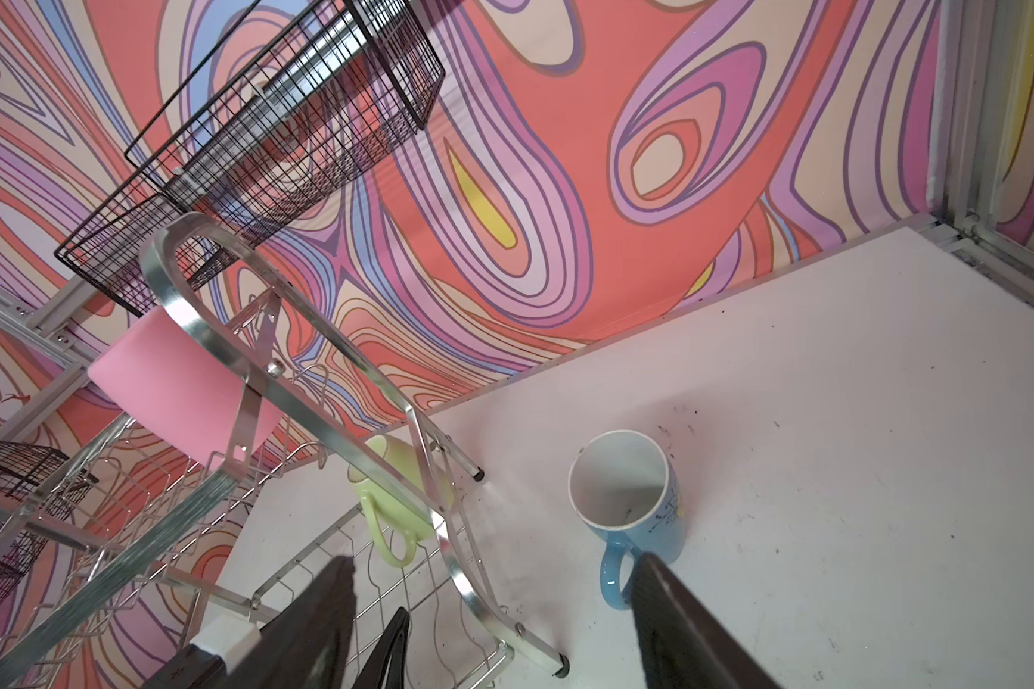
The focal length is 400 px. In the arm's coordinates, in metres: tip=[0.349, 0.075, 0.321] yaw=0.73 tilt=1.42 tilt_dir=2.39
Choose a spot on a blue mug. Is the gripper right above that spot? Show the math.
Blue mug: at (630, 492)
Going straight down, the gripper lands: below the picture
Offset right in the picture ≈ -0.001 m
Offset up in the picture ≈ 0.181 m
Picture right, in the arm's axes = (cos(yaw), sin(yaw)) = (cos(0.73), sin(0.73)) = (0.745, 0.667)
Picture up, in the arm's axes = (-sin(yaw), cos(yaw)) = (-0.667, 0.745)
Move = offset right * picture right + offset up * picture up = -0.001 * (0.745, 0.667) + 0.181 * (-0.667, 0.745) = (-0.121, 0.134) m
New position = tip + move = (0.349, 0.075) + (-0.121, 0.134) = (0.228, 0.209) m
Distance to move = sqrt((-0.121)^2 + 0.134^2) = 0.181 m
Lined up (within 0.02 m)? 0.181 >= 0.02, so no
